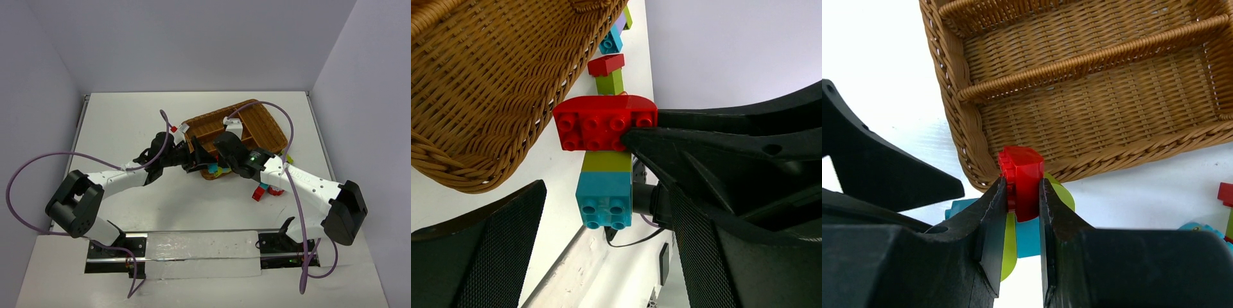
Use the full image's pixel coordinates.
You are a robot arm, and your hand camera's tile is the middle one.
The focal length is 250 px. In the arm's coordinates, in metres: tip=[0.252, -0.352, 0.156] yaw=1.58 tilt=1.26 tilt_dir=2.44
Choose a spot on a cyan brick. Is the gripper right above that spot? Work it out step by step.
Cyan brick: at (603, 199)
Spot straight below the gripper: (597, 184)
Gap right in the picture ≈ -0.008 m (measured parallel to the ground, though from here the point appears right of the landing spot)
Gap up in the picture ≈ -0.007 m
Picture right, in the arm's axes = (cos(yaw), sin(yaw)) = (cos(1.58), sin(1.58)) = (-0.009, 1.000)
Picture up, in the arm's axes = (-sin(yaw), cos(yaw)) = (-1.000, -0.009)
Move = gap right × picture right + gap up × picture up = -0.008 × (-0.009, 1.000) + (-0.007) × (-1.000, -0.009) = (0.007, -0.008) m
New position = tip + move = (0.252, -0.352) + (0.007, -0.008) = (0.259, -0.360) m
Distance to move = √(0.007² + (-0.008)²) = 0.011 m
Lined up (within 0.02 m)? 0.011 < 0.02, so yes
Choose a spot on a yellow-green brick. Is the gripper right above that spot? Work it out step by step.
Yellow-green brick: at (606, 161)
Spot straight below the gripper: (597, 184)
Gap right in the picture ≈ 0.009 m
Gap up in the picture ≈ 0.012 m
Picture right, in the arm's axes = (cos(yaw), sin(yaw)) = (cos(1.58), sin(1.58)) = (-0.009, 1.000)
Picture up, in the arm's axes = (-sin(yaw), cos(yaw)) = (-1.000, -0.009)
Move = gap right × picture right + gap up × picture up = 0.009 × (-0.009, 1.000) + 0.012 × (-1.000, -0.009) = (-0.012, 0.009) m
New position = tip + move = (0.252, -0.352) + (-0.012, 0.009) = (0.240, -0.343) m
Distance to move = √((-0.012)² + 0.009²) = 0.015 m
Lined up (within 0.02 m)? 0.015 < 0.02, so yes
